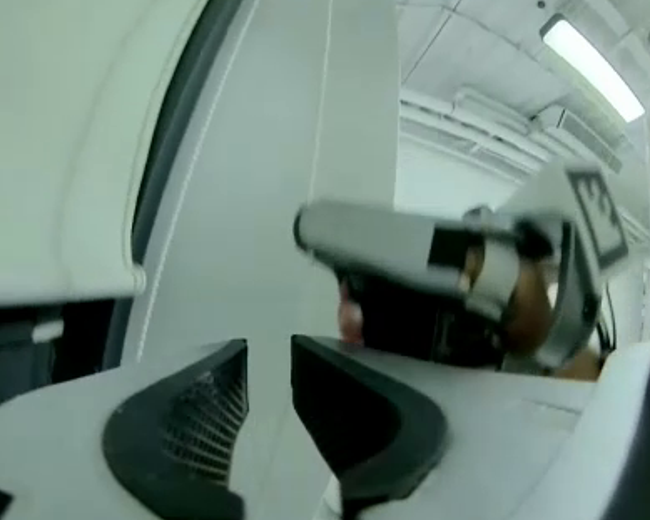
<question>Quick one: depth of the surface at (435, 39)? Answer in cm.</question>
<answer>129.7 cm or so.</answer>
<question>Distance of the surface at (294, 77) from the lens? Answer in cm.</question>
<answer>Estimated at 24.3 cm.</answer>
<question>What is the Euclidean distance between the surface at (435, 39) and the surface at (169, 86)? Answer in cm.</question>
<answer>191.9 cm or so.</answer>
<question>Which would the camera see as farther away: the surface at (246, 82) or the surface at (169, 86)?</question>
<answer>The surface at (246, 82) lies farther out.</answer>
